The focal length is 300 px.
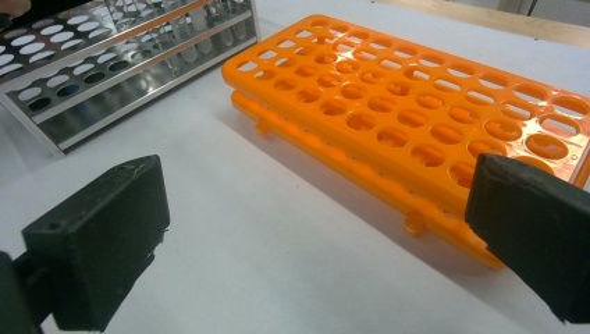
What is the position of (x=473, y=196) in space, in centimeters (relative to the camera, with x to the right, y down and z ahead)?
(4.9, 0.8, 8.2)

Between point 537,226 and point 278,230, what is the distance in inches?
5.92

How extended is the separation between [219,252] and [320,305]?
71 mm

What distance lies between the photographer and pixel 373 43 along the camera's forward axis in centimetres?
25.8

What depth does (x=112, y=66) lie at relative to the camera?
274 millimetres

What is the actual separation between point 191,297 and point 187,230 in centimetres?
4.6

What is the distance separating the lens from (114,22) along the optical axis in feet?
0.868

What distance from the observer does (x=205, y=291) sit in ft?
0.579

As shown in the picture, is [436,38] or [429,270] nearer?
[429,270]

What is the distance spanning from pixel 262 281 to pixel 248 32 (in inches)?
11.32

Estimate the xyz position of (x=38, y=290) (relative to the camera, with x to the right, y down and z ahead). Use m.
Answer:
(-0.045, 0.022, 0.053)

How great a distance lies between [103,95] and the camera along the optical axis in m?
0.271

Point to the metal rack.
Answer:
(105, 56)

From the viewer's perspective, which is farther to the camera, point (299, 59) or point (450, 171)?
point (299, 59)

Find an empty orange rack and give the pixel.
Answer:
(416, 105)

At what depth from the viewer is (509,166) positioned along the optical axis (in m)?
0.074

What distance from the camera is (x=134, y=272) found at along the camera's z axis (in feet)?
0.233

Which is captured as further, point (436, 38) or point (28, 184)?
point (436, 38)

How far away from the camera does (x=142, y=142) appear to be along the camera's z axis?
26.7 centimetres
